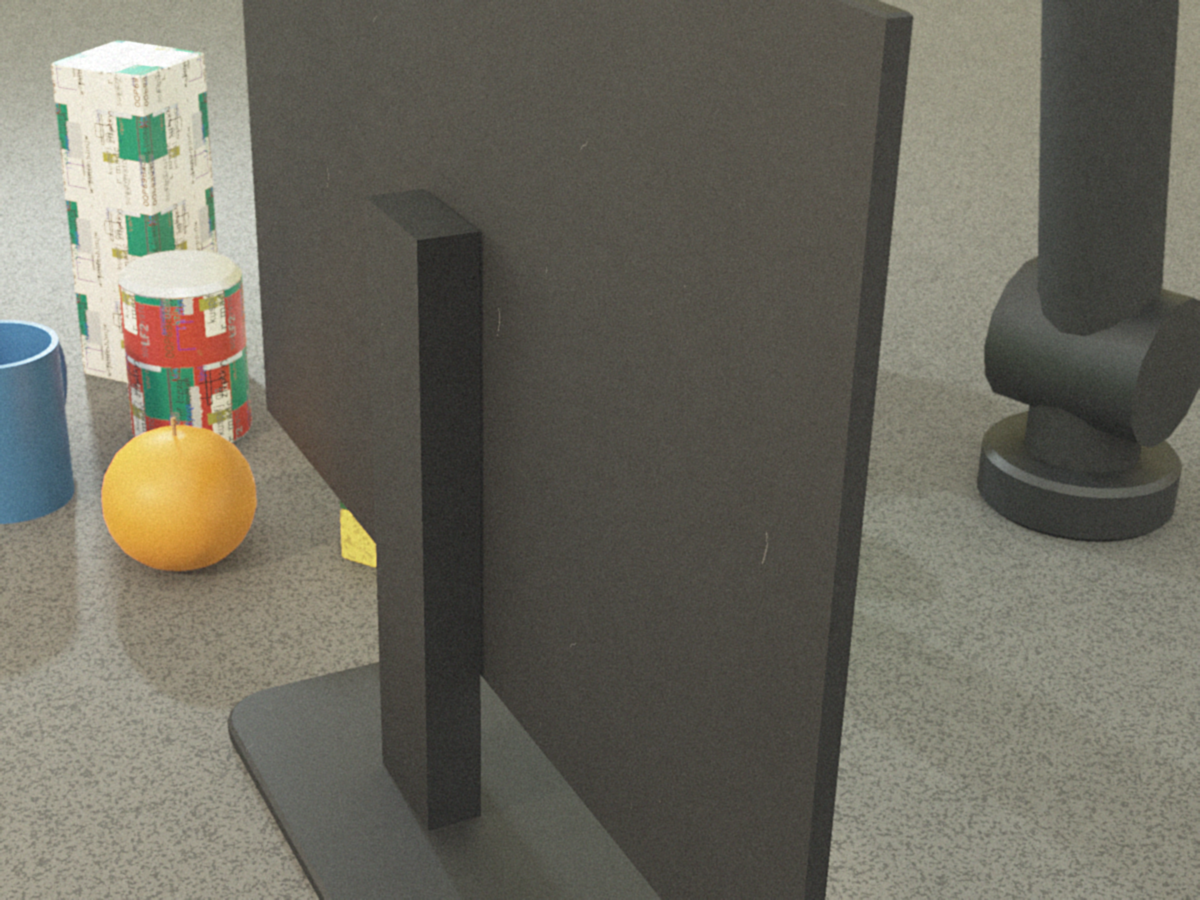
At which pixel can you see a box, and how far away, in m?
(130, 175), 1.167 m

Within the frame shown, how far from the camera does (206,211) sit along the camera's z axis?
122.8 centimetres

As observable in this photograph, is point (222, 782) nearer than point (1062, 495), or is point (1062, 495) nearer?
point (222, 782)

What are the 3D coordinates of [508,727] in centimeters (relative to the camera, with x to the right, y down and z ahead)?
(-4.3, 13.1, 87.3)

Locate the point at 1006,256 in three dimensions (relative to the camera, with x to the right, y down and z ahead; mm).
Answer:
(331, -157, 1505)

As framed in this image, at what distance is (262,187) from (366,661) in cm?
24.8

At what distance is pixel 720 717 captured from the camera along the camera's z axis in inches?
23.21

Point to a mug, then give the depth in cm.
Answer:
[33,423], 104.3 cm

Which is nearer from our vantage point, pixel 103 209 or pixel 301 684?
pixel 301 684

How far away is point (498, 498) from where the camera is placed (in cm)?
72.8

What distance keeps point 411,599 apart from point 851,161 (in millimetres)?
355

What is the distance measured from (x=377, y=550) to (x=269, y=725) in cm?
12.9

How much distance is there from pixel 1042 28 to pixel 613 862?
492 mm

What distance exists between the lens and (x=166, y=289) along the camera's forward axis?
1.095 m

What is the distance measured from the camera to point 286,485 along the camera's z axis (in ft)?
3.644

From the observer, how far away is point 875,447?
3.866ft

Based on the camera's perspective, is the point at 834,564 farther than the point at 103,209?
No

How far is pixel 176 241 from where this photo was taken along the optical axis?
120.3 cm

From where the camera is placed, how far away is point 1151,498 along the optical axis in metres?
1.065
